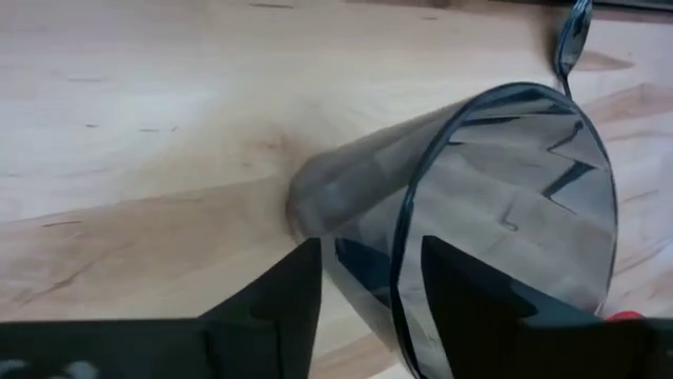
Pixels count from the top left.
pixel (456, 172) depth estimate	12.5 centimeters
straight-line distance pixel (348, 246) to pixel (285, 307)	4.4 centimeters
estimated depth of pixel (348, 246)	10.5 centimeters
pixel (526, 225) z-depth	12.0 centimeters
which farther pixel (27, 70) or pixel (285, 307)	pixel (27, 70)
